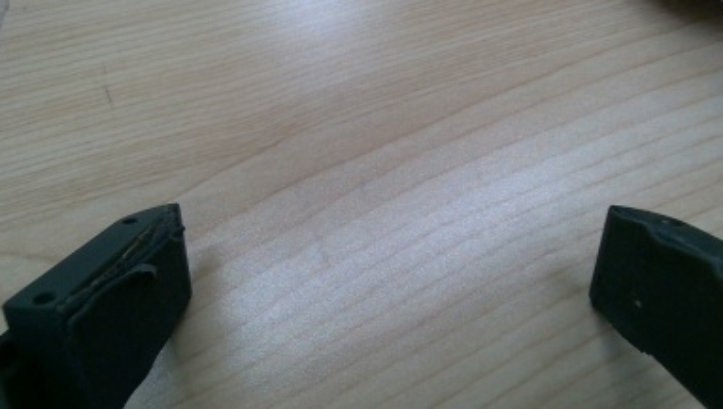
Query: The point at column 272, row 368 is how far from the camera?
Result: 3.5 inches
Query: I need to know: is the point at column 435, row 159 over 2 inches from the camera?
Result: yes
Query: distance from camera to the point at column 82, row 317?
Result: 2.2 inches
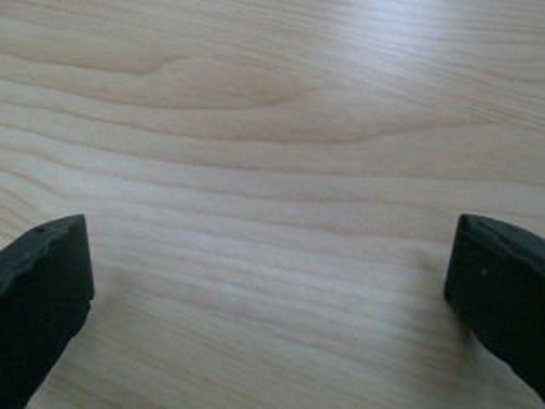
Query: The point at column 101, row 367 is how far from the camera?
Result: 3.5 inches
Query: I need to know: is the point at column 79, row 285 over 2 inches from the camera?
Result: yes
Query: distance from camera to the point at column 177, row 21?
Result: 5.7 inches
